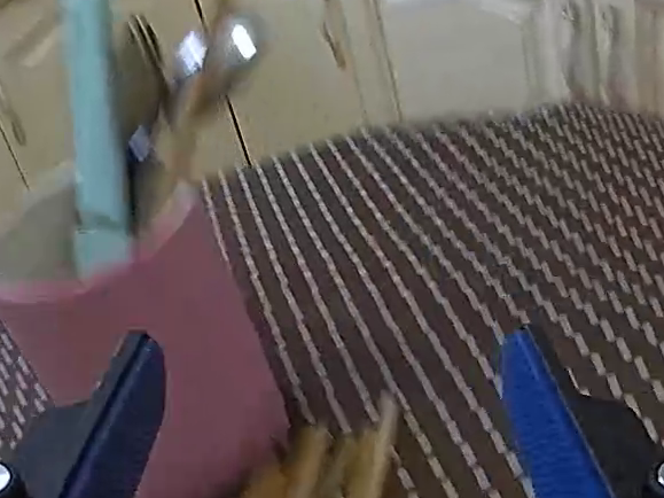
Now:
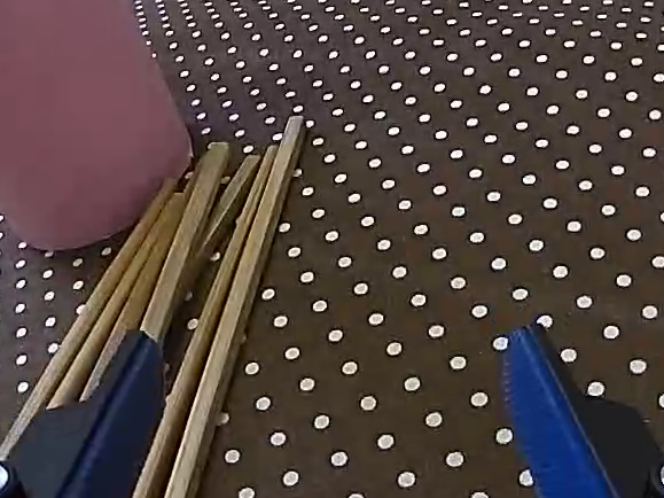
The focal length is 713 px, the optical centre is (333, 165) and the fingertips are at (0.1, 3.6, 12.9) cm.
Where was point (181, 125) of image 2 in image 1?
[276, 388]
